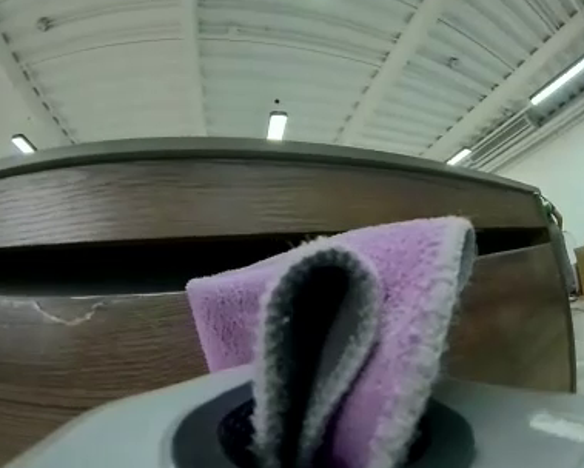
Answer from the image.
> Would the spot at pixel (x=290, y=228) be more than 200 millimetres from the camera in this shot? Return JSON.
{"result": false}
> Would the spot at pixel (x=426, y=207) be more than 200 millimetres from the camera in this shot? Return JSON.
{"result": false}
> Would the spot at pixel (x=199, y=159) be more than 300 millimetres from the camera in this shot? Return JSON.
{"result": false}
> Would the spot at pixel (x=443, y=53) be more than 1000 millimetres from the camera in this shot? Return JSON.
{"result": true}
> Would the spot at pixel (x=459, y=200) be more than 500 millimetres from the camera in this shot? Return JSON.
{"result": false}
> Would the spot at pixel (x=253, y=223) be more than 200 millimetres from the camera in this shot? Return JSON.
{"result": false}
